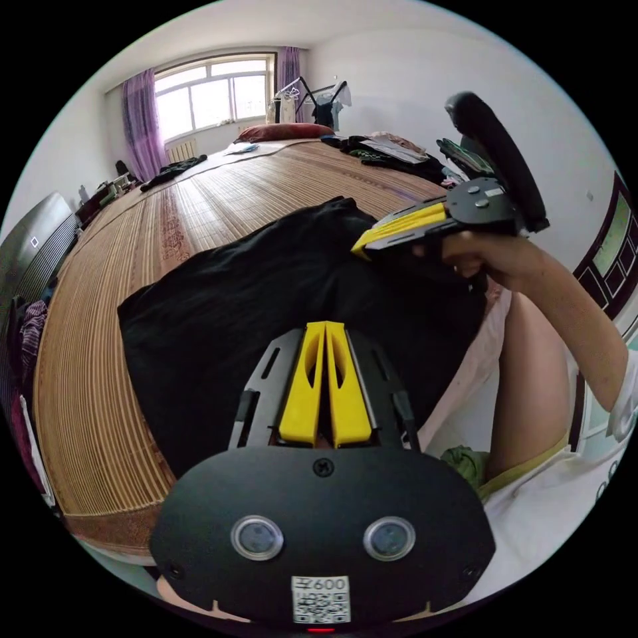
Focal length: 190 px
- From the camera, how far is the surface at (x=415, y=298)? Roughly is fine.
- 0.40 m.
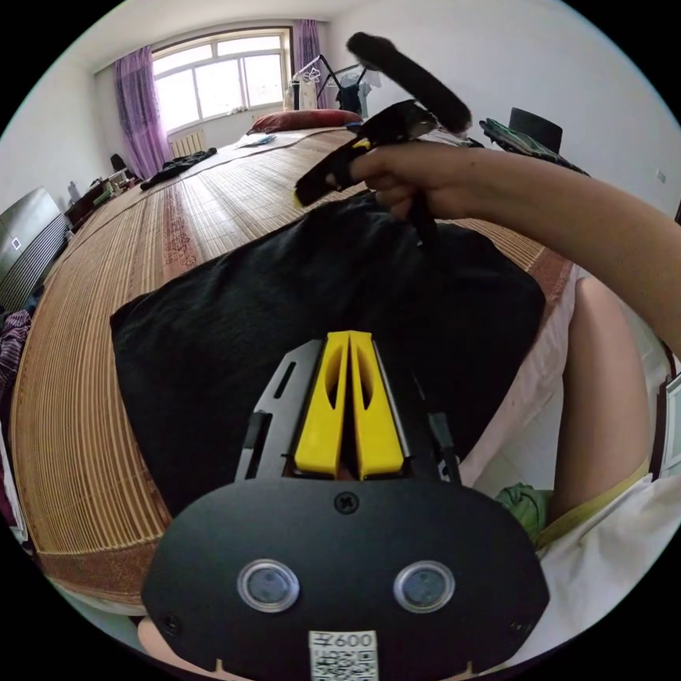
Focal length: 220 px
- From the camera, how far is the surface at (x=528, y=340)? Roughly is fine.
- 0.36 m.
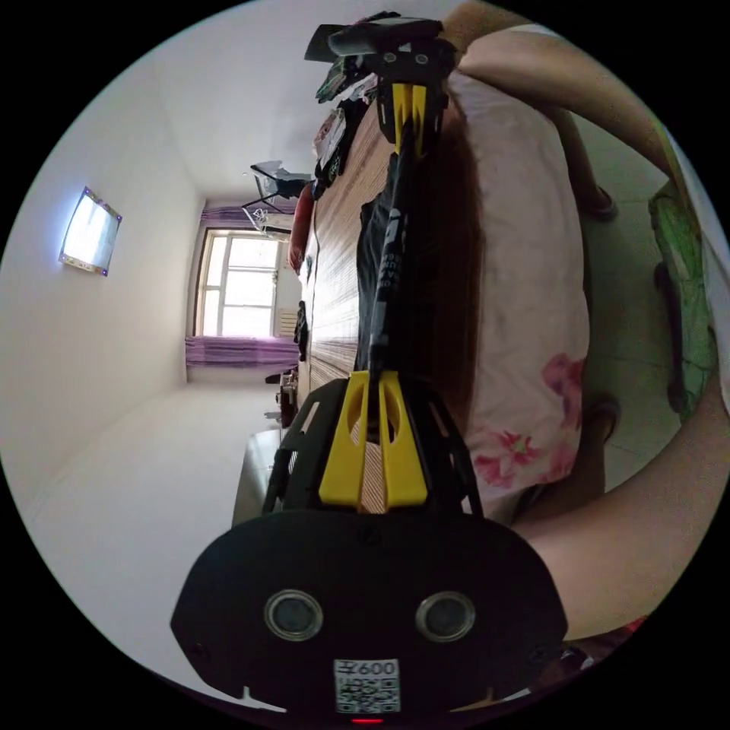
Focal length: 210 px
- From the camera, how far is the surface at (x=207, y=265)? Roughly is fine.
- 6.15 m.
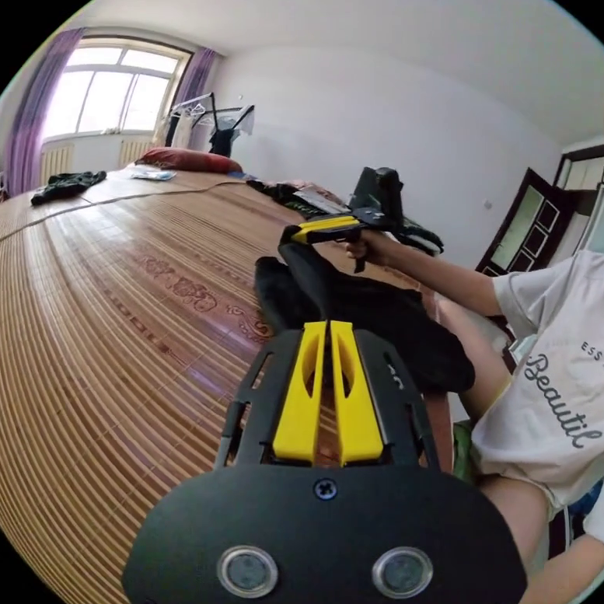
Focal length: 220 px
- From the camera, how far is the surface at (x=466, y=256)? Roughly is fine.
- 4.93 m.
